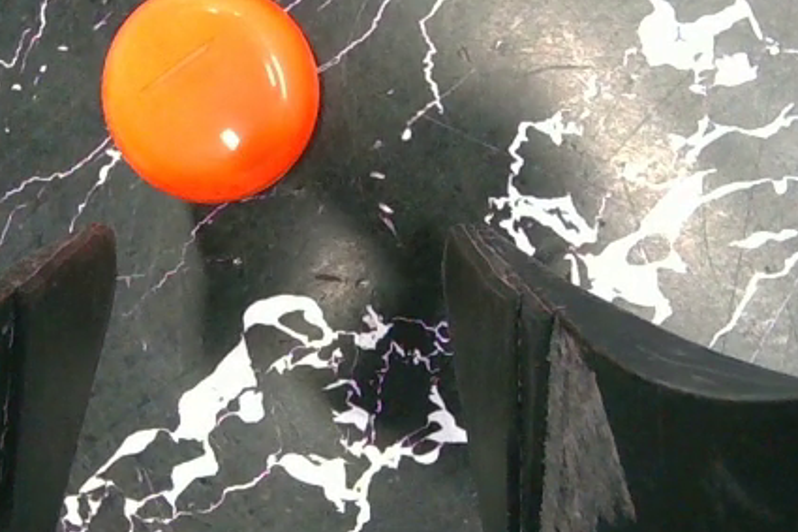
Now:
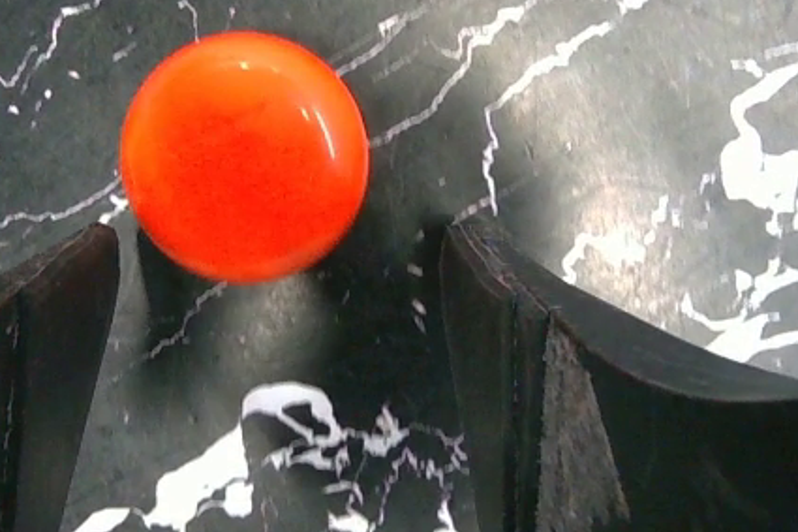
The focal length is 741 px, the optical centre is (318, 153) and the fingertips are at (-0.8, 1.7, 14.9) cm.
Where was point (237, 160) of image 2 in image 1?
[195, 93]
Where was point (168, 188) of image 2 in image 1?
[143, 125]
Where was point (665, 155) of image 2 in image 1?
[588, 36]
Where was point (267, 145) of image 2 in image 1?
[220, 76]
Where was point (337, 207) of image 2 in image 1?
[291, 124]
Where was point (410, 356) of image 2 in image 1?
[384, 255]
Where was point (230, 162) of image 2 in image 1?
[189, 96]
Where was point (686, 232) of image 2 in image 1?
[617, 103]
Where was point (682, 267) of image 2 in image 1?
[618, 137]
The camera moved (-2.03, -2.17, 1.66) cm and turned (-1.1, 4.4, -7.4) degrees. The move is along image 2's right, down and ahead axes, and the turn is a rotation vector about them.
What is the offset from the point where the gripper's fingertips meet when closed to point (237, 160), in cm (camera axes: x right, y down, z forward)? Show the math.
Match in image 1: (195, 93)
Lens distortion: small
Without the rotation = (195, 93) rotated by (1.1, -4.4, 7.4) degrees = (145, 58)
Disparity in y = 58 − 160 = -102 px
Pixels from centre = 58 − 153 = -95 px
Depth = (focal length × move down − pixels from centre × move ahead) ÷ disparity = (741 × (-2.17) − (-95) × 1.66) ÷ (-102) = (-1607.97 − (-157.7)) ÷ (-102) = -1450.27 ÷ (-102) = 14.2 cm
Right of the camera = (x − centre x) × depth ÷ focal length = (237 − 318) × 14.2 ÷ 741 = -1.6 cm
Down from the camera = (y − centre y) × depth ÷ focal length = (160 − 153) × 14.2 ÷ 741 = 0.1 cm
Offset = (right, down, depth) − fingertips = (-1.6, 0.1, 14.2) − (-0.8, 1.7, 14.9) = (-0.8, -1.6, -0.7) cm
Between the fingers? maybe
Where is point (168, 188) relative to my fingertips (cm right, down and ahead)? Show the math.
Match in image 1: (143, 125)
Lens distortion: small
Without the rotation = (143, 125) rotated by (1.1, -4.4, 7.4) degrees = (88, 83)
Disparity in y = 83 − 188 = -105 px
Pixels from centre = 83 − 153 = -70 px
Depth = (focal length × move down − pixels from centre × move ahead) ÷ disparity = (741 × (-2.17) − (-70) × 1.66) ÷ (-105) = (-1607.97 − (-116.2)) ÷ (-105) = -1491.77 ÷ (-105) = 14.2 cm
Right of the camera = (x − centre x) × depth ÷ focal length = (168 − 318) × 14.2 ÷ 741 = -2.9 cm
Down from the camera = (y − centre y) × depth ÷ focal length = (188 − 153) × 14.2 ÷ 741 = 0.7 cm
Offset = (right, down, depth) − fingertips = (-2.9, 0.7, 14.2) − (-0.8, 1.7, 14.9) = (-2.1, -1.0, -0.7) cm
Between the fingers? maybe
